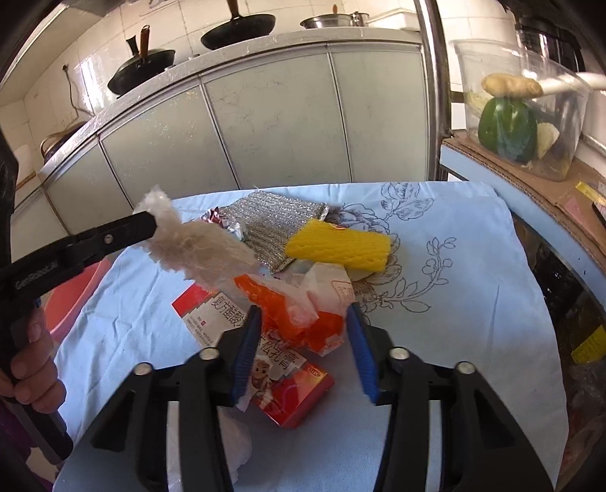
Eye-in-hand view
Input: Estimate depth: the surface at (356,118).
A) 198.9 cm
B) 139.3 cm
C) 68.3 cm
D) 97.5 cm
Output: C
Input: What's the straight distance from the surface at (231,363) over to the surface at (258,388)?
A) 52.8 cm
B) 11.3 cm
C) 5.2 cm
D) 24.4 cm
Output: C
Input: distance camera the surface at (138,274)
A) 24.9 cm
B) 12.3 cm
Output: A
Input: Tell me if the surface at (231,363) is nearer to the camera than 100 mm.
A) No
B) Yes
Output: B
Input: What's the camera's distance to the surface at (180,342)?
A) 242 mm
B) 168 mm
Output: B
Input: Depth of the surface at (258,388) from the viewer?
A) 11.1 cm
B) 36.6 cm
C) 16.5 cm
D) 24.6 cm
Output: A
